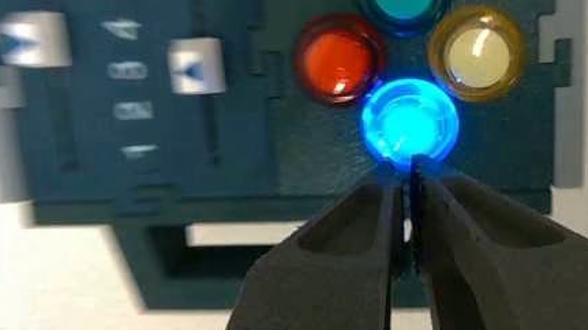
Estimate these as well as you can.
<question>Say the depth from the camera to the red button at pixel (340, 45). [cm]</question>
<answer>I'd estimate 19.3 cm.</answer>
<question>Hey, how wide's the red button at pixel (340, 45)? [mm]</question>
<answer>Just about 29 mm.</answer>
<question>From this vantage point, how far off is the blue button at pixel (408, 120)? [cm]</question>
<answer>Around 19.7 cm.</answer>
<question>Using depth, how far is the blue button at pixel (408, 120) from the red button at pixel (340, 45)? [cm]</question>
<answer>About 3.4 cm, straight-line.</answer>
